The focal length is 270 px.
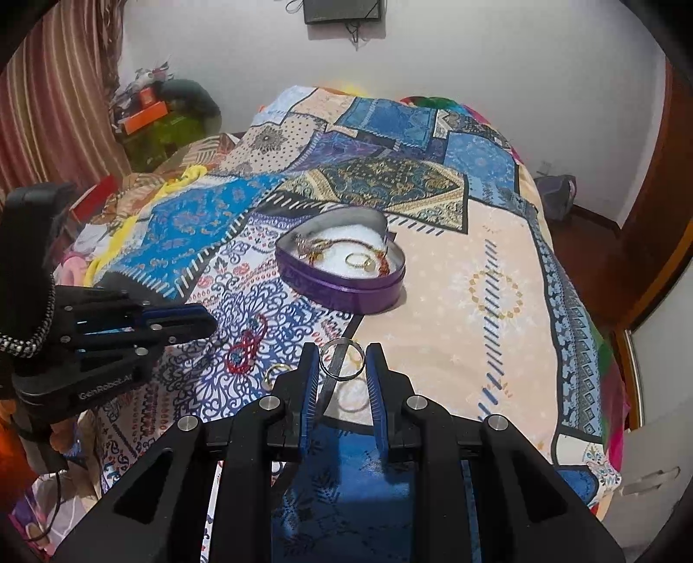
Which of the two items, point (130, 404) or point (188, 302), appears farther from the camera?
point (188, 302)

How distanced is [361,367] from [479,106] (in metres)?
1.552

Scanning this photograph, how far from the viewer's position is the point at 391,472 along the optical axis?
103 mm

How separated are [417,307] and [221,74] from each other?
1.853 metres

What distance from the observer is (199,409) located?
144 mm

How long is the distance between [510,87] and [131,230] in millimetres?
1697

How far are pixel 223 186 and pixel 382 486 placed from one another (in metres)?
0.408

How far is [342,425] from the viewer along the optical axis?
0.432 feet

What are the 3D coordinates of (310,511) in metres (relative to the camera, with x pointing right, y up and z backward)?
(-0.013, -0.106, -0.093)

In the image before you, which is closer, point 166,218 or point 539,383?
point 539,383

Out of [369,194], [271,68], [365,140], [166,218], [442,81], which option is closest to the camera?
[369,194]

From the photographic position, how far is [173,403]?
14.5 centimetres

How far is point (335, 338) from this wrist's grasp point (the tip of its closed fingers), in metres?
0.045

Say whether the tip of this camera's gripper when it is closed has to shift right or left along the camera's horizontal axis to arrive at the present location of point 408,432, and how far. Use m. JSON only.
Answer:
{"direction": "right", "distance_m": 0.020}

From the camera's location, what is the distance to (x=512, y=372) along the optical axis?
0.149 meters

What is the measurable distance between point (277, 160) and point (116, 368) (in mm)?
583

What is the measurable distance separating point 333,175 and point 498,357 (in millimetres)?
277

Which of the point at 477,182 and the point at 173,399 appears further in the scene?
the point at 477,182

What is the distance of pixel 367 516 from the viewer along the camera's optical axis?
0.088 metres

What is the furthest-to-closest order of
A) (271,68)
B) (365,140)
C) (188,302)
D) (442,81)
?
(271,68) > (442,81) > (365,140) > (188,302)

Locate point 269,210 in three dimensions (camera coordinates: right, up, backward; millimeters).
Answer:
(-81, 89, -301)

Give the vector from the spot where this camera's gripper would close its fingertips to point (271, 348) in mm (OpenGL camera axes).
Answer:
(-46, -6, -48)

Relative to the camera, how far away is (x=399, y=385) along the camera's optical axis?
0.089 meters

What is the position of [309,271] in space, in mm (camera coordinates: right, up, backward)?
(-20, 10, -187)

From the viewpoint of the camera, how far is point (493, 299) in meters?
0.201

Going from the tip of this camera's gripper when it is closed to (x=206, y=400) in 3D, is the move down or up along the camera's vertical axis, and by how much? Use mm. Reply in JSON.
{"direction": "down", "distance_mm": 39}

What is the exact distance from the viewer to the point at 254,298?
0.693 feet
